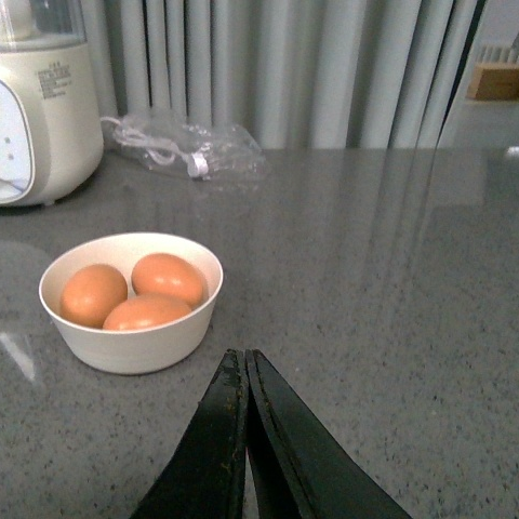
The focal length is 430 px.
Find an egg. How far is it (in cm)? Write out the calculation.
Position in the image: (147, 310)
Edge pixels: (106, 318), (185, 303)
Size in the image = sqrt((185 - 106)^2 + (318 - 303)^2) = 80 px
Real size ≈ 4.8 cm
Depth = focal length * real size / size in the image = 430 * 4.8 / 80 = 25.8 cm
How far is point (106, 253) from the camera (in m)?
0.319
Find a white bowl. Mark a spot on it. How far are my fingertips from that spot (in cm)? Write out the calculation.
Where the fingertips would meet: pixel (231, 361), depth ≈ 10.0 cm
White bowl: pixel (135, 351), depth ≈ 24.3 cm
Ahead = object depth - fingertip depth = 24.3 - 10.0 = 14.3 cm
Right of the fingertips ≈ -4.3 cm
Down from the fingertips ≈ 2.7 cm
Distance = sqrt(ahead^2 + right^2 + down^2) = sqrt(14.3^2 + (-4.3)^2 + 2.7^2) = 15.2 cm
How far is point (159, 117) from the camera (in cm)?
65.3
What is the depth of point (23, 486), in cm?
20.6
